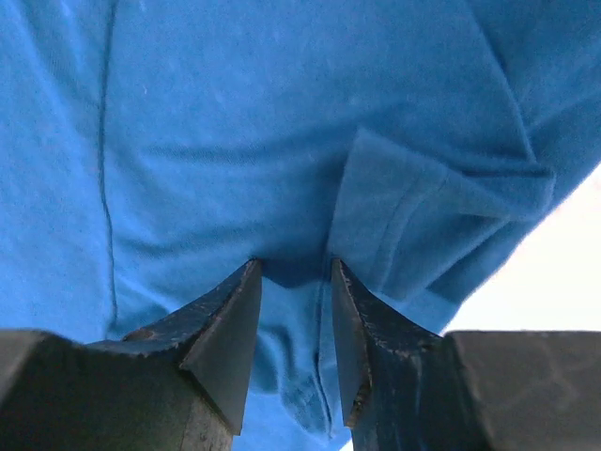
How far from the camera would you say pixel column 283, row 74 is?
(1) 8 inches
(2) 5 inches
(2) 5 inches

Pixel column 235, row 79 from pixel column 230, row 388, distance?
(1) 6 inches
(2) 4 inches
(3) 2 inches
(2) 4 inches

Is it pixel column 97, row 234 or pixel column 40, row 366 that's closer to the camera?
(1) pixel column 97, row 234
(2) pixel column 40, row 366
(2) pixel column 40, row 366

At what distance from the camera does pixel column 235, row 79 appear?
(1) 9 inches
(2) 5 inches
(2) 5 inches

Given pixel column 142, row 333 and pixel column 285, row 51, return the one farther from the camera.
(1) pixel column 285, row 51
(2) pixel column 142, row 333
(1) pixel column 285, row 51

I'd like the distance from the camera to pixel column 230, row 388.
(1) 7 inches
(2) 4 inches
(2) 4 inches

